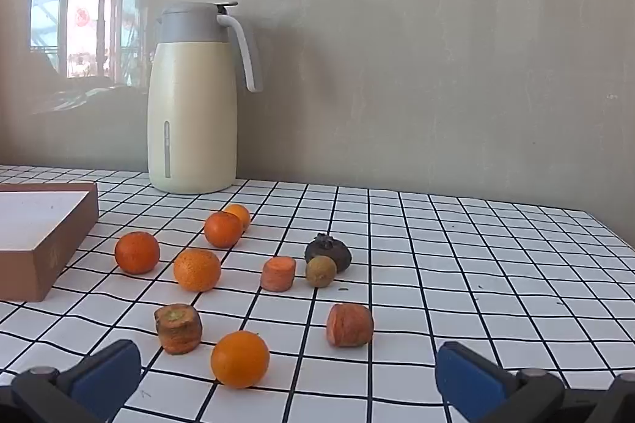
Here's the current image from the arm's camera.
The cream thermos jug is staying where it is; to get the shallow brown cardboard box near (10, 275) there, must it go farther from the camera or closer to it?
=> Farther
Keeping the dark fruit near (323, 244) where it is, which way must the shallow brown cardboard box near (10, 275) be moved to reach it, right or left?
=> Right
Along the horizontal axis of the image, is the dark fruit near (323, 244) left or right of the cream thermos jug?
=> Right
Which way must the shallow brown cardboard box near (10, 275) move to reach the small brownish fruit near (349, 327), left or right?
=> Right
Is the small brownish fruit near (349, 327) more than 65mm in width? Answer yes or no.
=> No
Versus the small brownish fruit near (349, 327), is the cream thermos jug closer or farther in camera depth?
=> Farther
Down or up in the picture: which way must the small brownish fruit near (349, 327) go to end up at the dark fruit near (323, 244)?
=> Up
